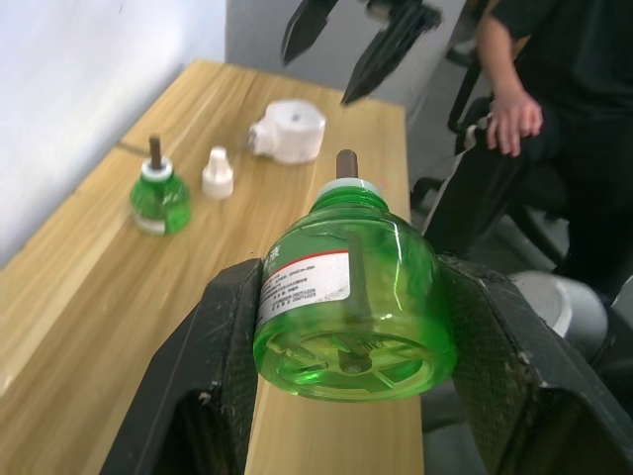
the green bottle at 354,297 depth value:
7 centimetres
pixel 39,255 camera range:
28 centimetres
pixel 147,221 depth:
30 centimetres
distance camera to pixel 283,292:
8 centimetres
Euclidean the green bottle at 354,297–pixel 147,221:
27 centimetres
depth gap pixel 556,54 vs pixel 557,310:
53 centimetres
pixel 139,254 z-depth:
29 centimetres
